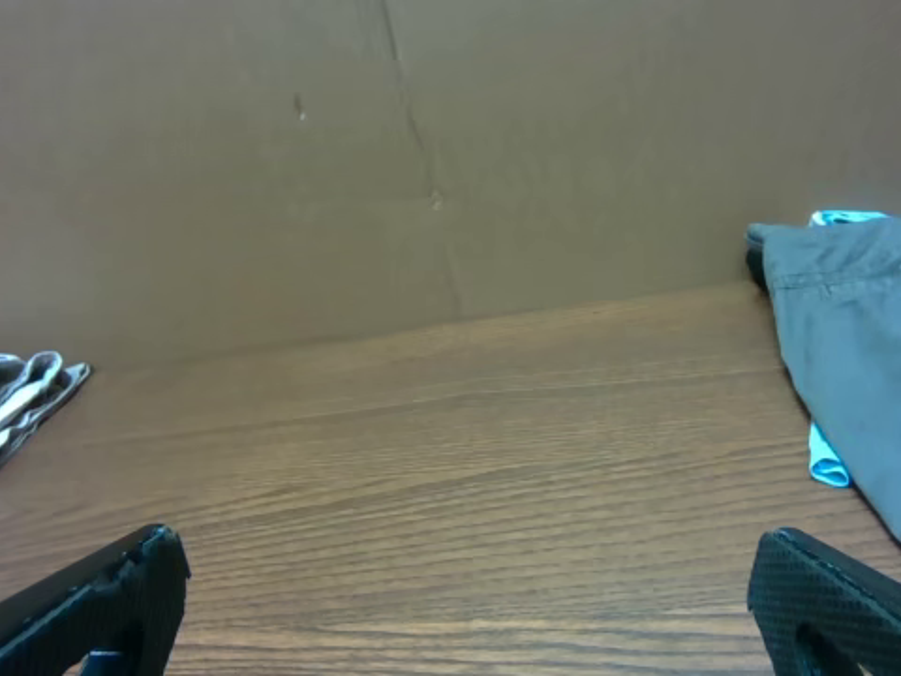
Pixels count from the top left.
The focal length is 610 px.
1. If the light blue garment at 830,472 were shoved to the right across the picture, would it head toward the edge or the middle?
the edge
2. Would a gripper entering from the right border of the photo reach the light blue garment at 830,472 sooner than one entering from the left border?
yes
